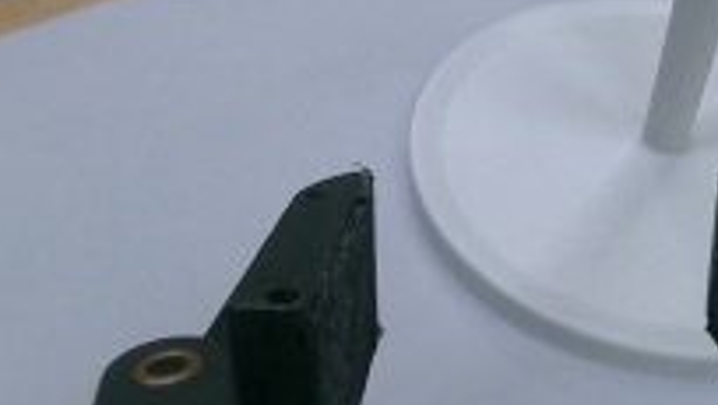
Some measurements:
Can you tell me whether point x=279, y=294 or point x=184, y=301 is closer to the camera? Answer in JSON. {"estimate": "point x=279, y=294"}
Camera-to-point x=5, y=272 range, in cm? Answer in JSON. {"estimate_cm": 29.1}
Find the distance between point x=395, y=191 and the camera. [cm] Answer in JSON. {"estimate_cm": 30.3}
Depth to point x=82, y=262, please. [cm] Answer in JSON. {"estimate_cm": 29.1}
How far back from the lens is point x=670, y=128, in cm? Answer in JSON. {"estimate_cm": 29.1}
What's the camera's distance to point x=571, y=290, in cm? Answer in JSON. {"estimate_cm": 25.8}
